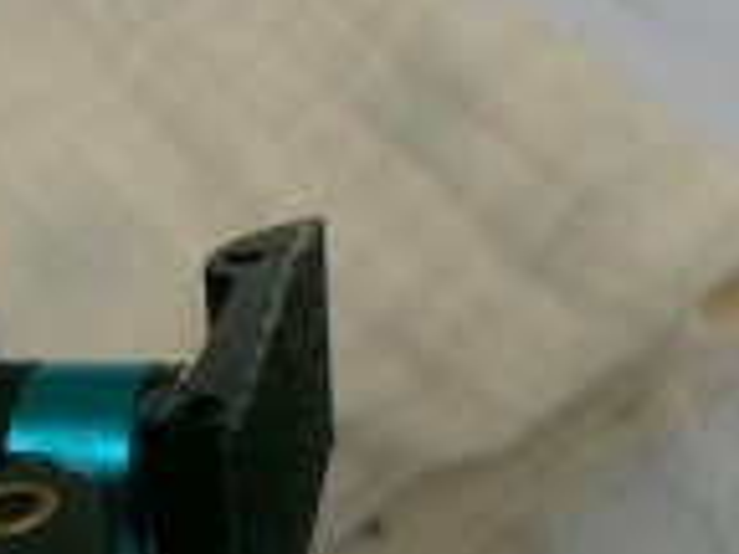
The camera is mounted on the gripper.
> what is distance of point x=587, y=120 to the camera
About 13.2 cm.
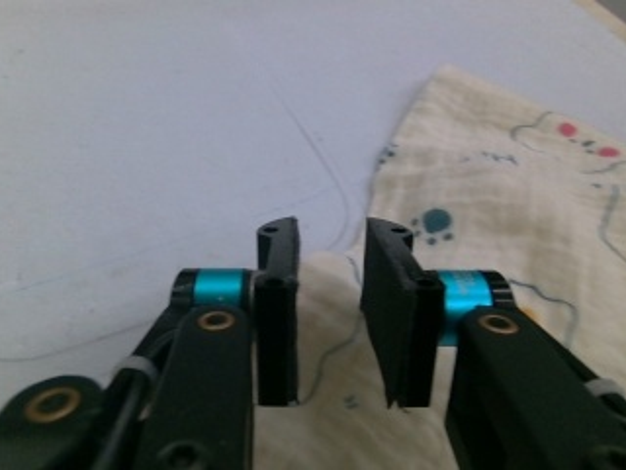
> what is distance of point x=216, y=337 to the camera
About 6.4 cm.
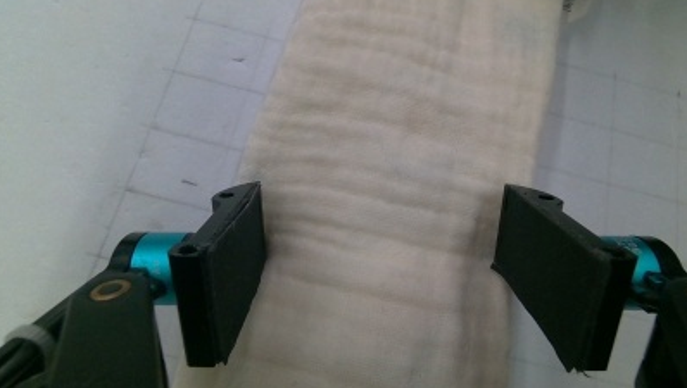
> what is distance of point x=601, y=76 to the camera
About 13.1 cm.
